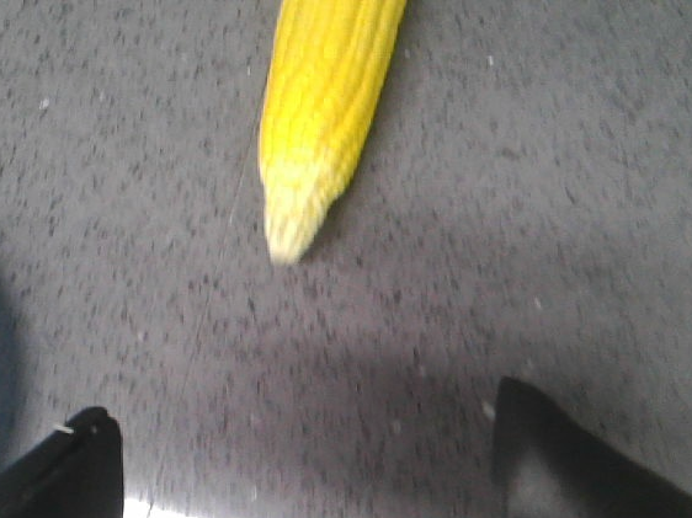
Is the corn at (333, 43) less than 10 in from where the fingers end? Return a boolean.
true
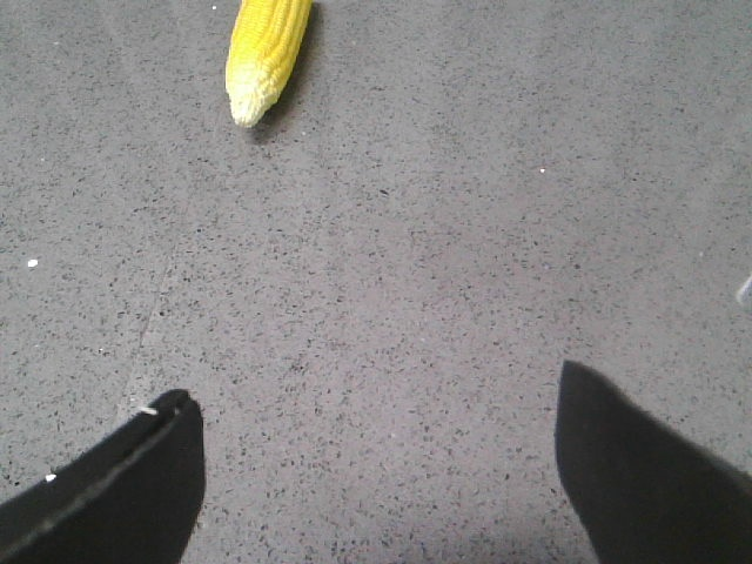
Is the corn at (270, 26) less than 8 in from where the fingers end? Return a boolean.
false
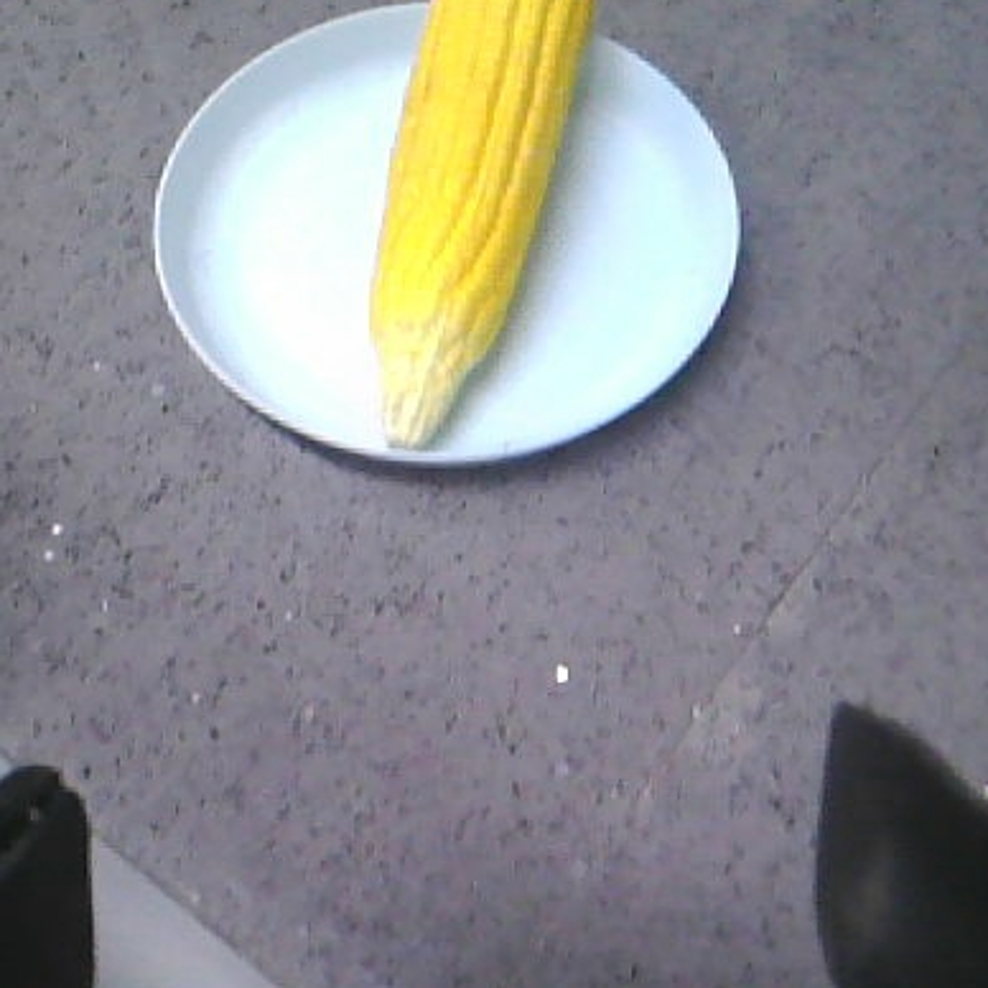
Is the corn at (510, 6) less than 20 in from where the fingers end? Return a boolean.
true
